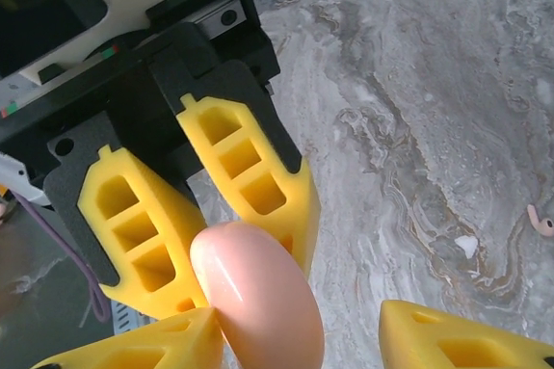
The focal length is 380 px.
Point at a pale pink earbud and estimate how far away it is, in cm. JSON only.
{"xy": [544, 225], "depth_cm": 31.7}
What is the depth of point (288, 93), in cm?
54.3
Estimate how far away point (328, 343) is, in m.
0.362
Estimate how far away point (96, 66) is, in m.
0.115
